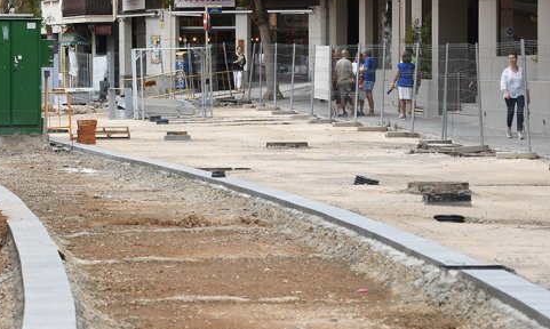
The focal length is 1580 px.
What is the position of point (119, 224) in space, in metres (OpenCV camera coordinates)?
(-1.52, 0.58, 15.43)

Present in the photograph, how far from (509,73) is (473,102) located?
1635 mm

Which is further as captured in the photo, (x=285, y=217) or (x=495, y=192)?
(x=495, y=192)

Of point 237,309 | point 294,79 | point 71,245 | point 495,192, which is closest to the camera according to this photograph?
point 237,309

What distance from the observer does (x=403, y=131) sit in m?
31.3

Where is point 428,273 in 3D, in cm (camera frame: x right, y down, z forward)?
(107, 77, 1109)

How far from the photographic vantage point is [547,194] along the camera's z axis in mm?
18004

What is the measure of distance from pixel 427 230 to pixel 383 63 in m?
21.2

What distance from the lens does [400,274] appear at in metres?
11.5

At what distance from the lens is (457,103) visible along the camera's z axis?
28.2m

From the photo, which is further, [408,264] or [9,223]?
[9,223]

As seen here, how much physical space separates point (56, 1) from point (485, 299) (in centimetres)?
7027

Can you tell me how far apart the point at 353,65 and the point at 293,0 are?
74.6ft

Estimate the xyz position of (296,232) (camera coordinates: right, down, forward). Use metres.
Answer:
(0.20, 0.63, 14.63)

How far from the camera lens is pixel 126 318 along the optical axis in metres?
9.80

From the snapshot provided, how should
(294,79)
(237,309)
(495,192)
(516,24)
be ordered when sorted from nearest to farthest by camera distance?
(237,309), (495,192), (516,24), (294,79)

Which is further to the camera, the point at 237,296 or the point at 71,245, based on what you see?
the point at 71,245

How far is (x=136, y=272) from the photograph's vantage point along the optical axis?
39.5 feet

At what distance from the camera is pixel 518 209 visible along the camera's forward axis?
1610cm

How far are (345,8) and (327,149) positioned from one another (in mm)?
25181

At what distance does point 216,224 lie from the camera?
1535cm

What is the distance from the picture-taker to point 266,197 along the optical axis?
54.9 feet

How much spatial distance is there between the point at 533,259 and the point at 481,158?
42.9ft
